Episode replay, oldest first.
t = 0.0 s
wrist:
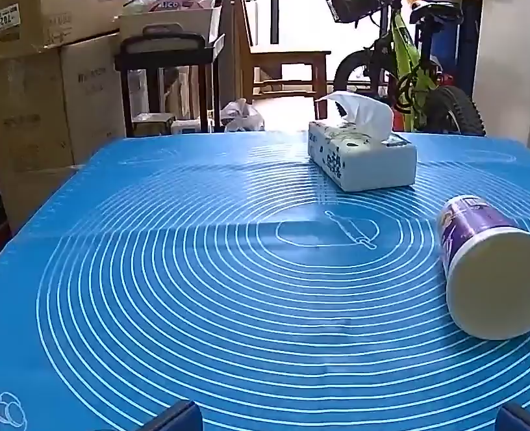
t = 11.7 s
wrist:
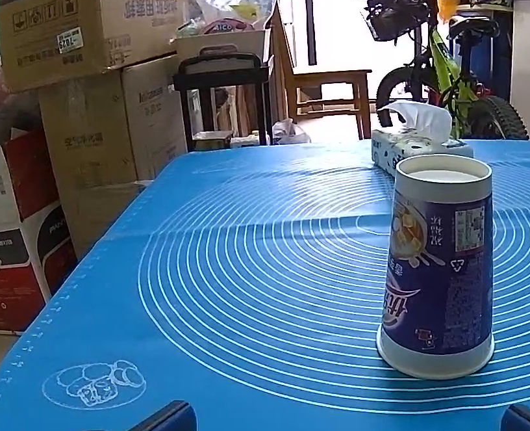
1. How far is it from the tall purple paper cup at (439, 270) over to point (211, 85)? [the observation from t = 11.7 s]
0.844 m
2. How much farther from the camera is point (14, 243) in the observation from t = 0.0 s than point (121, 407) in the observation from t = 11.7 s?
0.189 m
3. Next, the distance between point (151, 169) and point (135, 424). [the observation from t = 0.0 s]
0.431 m
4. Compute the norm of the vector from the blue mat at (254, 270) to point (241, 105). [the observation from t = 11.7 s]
1.443 m
